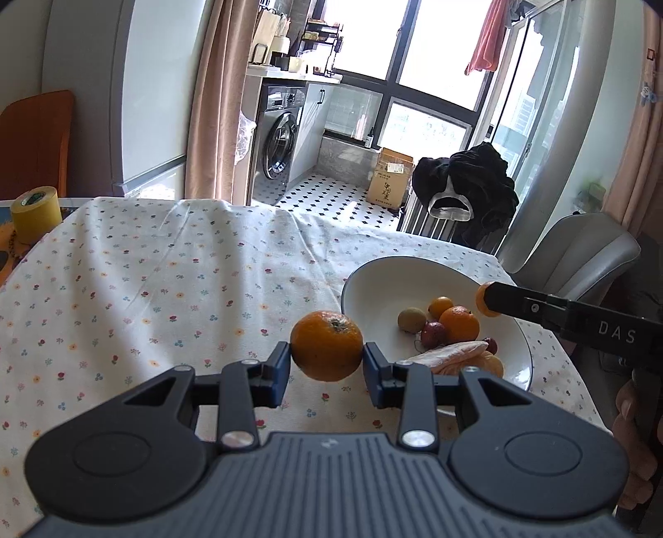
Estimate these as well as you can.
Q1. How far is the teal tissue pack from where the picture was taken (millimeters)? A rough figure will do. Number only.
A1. teal tissue pack not visible

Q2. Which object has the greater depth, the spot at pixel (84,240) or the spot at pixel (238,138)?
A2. spot at pixel (238,138)

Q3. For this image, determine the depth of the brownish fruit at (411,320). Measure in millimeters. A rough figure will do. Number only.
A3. 288

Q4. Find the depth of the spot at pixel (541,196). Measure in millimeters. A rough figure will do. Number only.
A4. 1004

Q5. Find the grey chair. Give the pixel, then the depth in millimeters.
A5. (580,259), 828 millimeters

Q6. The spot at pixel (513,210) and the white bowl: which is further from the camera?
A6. spot at pixel (513,210)

